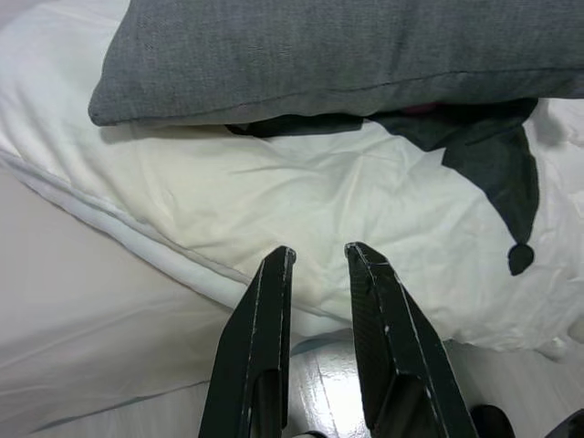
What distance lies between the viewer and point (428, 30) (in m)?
0.182

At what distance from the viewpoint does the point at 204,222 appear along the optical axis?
0.204 m

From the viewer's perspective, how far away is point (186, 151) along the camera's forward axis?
0.694 ft

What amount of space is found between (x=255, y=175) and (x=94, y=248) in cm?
12.9

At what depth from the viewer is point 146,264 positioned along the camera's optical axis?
24.9cm

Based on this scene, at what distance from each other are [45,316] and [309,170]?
0.193 metres

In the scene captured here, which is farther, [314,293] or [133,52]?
[314,293]

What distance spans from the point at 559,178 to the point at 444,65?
131 millimetres

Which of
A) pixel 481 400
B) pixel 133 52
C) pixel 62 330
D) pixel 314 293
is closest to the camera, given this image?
pixel 133 52

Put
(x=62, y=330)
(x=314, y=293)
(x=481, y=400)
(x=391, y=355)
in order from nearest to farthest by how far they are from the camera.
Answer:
(x=391, y=355)
(x=314, y=293)
(x=62, y=330)
(x=481, y=400)

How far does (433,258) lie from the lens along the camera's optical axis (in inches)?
8.35

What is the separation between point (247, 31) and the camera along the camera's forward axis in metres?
0.172

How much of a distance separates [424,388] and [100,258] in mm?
242

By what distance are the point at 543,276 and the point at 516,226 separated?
1.68 inches

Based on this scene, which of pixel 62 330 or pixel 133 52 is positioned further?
pixel 62 330

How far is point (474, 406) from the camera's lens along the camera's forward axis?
63.3 cm

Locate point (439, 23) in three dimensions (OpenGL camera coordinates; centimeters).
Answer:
(6.9, 9.4, -18.0)

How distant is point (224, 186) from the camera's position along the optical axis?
0.208m

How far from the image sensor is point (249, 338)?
0.073m

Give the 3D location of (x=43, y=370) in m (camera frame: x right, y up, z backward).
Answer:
(-0.170, -0.102, -0.250)

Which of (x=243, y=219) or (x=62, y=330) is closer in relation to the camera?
(x=243, y=219)

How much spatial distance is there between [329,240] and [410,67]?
100 mm

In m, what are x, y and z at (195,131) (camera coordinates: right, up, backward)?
(-0.058, 0.050, -0.217)
